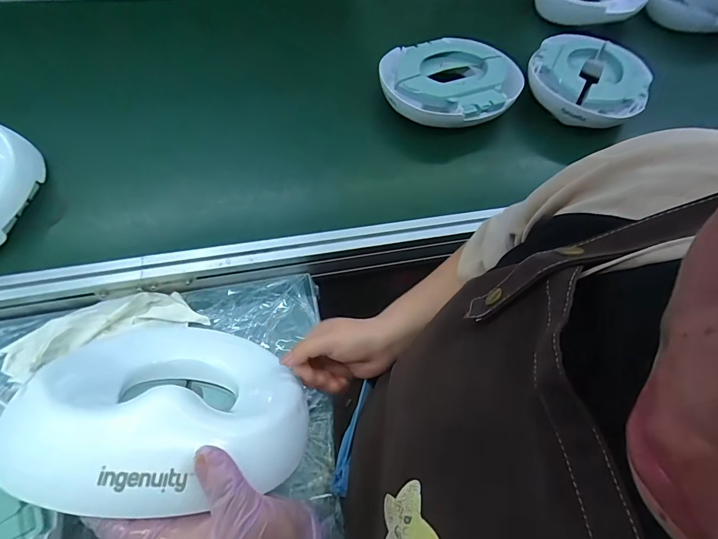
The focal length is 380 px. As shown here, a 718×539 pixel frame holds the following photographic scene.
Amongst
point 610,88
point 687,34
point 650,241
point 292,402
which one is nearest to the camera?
point 650,241

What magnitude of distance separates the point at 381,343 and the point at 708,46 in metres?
1.199

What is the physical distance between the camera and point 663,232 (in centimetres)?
21.0

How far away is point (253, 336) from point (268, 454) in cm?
27.7

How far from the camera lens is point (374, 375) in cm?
43.5

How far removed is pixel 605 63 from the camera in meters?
0.800

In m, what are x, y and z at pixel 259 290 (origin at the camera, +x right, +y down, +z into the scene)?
(-0.154, 0.033, 0.592)

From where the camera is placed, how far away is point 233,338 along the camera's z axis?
0.486 m

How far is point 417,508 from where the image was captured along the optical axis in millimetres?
261

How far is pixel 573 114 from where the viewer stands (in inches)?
29.10

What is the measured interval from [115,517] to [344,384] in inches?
9.70

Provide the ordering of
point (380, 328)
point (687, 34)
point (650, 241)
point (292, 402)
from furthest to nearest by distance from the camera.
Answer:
point (687, 34), point (380, 328), point (292, 402), point (650, 241)

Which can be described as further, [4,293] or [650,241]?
[4,293]

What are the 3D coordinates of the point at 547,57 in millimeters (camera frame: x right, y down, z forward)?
(392, -441, 796)

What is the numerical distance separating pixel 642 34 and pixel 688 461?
121.2 centimetres

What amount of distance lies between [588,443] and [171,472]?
24.5 centimetres

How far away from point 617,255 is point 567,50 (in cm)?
79.7

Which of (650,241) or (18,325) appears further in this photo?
(18,325)

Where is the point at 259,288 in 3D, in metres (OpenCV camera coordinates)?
(-0.155, 0.029, 0.593)

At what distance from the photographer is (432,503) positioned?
25.5 cm

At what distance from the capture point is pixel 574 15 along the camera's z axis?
916 mm

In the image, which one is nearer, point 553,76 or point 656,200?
point 656,200

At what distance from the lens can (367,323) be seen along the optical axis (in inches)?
16.47
